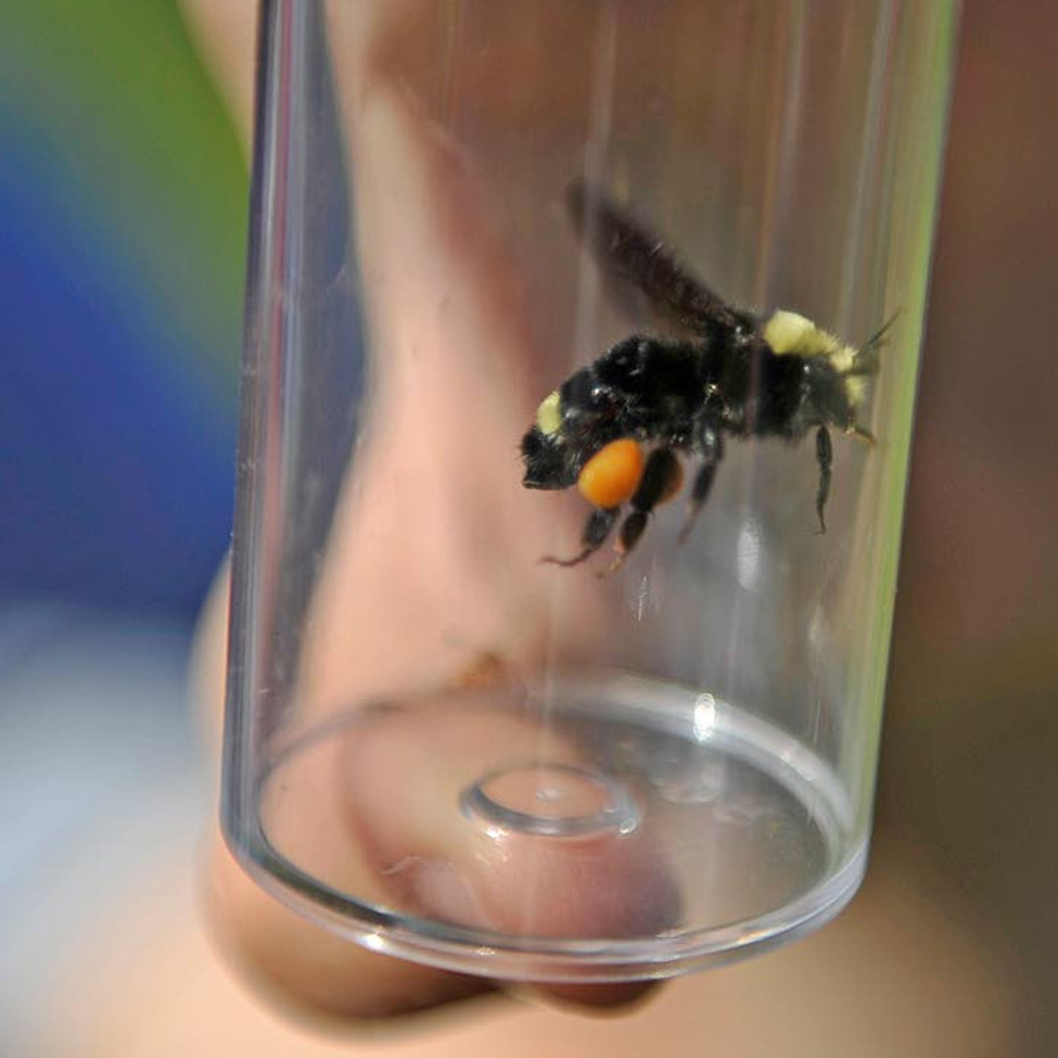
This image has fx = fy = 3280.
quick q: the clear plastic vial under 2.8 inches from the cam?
no
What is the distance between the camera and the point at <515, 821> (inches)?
about 7 inches
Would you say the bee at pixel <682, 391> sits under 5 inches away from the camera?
no
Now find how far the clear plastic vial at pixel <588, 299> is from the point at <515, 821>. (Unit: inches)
about 1 inch
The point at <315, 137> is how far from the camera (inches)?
about 7 inches
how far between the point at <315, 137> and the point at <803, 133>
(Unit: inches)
about 1 inch
